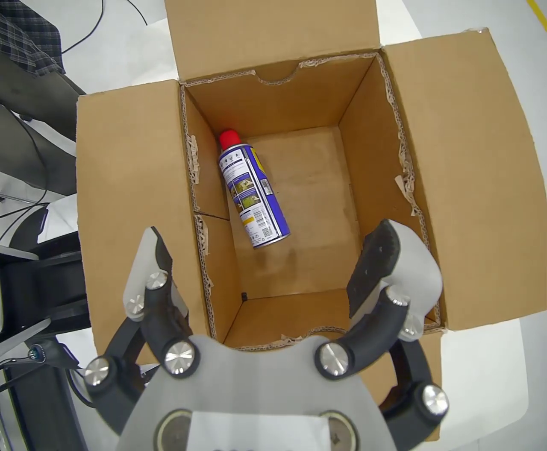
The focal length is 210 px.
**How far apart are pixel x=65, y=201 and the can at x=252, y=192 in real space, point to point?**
It's about 73.7 cm.

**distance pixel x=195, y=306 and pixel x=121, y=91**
About 24.8 cm apart.

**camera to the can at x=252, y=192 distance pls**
Its depth is about 29.8 cm.

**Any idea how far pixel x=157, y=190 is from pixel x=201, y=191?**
4.9 cm or so.

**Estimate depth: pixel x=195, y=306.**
Somewhere near 20.7 cm.

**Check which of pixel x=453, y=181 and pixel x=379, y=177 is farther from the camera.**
That would be pixel x=379, y=177.

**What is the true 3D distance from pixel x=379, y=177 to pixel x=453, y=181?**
About 8.0 cm, straight-line.

